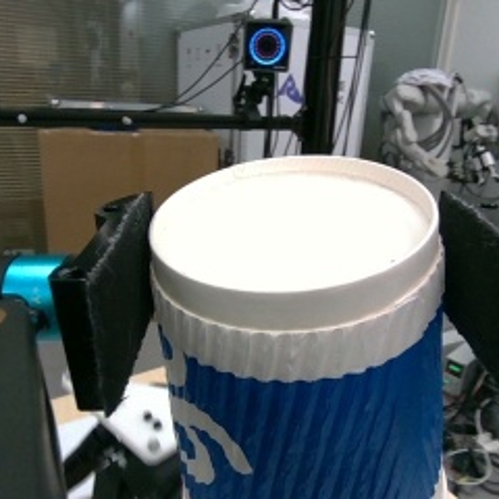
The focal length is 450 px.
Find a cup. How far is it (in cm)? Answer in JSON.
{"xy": [294, 242], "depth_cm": 8.5}
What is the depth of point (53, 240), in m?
1.869
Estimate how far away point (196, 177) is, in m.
2.030
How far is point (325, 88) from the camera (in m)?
1.418
